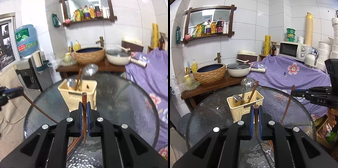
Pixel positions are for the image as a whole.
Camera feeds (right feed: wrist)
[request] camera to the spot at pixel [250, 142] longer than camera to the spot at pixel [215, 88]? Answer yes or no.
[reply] no
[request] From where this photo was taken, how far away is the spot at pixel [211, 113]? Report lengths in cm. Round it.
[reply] about 42 cm
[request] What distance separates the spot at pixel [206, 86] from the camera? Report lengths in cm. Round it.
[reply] about 71 cm
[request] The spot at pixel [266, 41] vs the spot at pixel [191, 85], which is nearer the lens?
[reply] the spot at pixel [191, 85]
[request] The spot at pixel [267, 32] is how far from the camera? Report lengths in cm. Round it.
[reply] about 132 cm
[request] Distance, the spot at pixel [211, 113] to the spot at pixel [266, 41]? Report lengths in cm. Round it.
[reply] about 129 cm
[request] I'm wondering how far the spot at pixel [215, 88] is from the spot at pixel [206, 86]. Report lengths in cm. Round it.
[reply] about 10 cm
